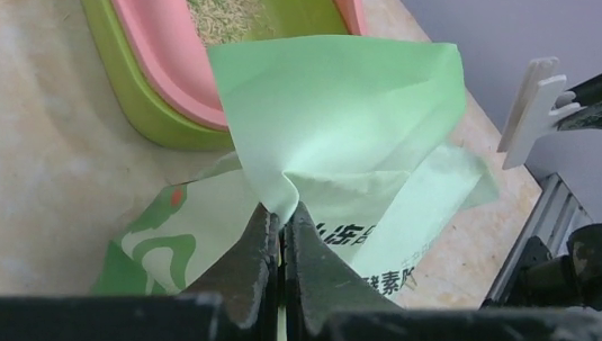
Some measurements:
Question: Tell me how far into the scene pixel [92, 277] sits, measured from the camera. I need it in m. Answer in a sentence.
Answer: Pixel [92, 277] sits about 0.348 metres away.

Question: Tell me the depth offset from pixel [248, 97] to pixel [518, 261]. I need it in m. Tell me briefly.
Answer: by 0.531 metres

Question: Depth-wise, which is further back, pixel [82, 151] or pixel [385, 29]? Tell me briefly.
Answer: Looks like pixel [385, 29].

